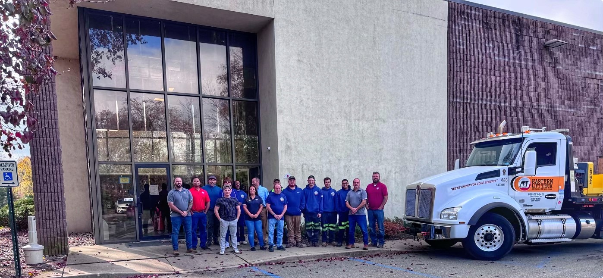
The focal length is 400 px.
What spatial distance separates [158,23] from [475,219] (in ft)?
33.2

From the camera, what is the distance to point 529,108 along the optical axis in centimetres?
1662

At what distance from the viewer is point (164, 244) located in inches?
436

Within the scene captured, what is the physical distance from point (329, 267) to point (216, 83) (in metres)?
7.04

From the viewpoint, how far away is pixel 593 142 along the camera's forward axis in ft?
58.8

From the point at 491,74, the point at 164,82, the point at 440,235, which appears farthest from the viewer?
the point at 491,74

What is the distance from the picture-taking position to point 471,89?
15.5m

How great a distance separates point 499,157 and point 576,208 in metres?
2.30

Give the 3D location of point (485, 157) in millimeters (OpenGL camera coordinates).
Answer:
(4508, -456, -9906)

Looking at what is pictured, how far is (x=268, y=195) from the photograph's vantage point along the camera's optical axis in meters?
10.2

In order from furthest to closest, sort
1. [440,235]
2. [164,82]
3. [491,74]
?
[491,74]
[164,82]
[440,235]

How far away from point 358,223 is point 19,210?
1341 centimetres

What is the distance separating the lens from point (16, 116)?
17.9 feet

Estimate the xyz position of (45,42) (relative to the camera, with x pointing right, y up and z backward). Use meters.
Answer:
(-3.78, 1.42, -5.96)

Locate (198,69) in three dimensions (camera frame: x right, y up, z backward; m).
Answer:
(-3.18, 2.16, -12.47)

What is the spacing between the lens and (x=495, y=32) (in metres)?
16.0

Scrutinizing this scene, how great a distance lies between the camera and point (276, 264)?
8.84 meters

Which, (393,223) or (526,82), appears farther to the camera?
(526,82)

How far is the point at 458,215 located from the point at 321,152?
210 inches

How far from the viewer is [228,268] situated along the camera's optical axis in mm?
8398

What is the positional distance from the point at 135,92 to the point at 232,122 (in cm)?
298

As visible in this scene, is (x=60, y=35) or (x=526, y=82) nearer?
(x=60, y=35)

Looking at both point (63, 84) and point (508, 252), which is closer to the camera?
point (508, 252)
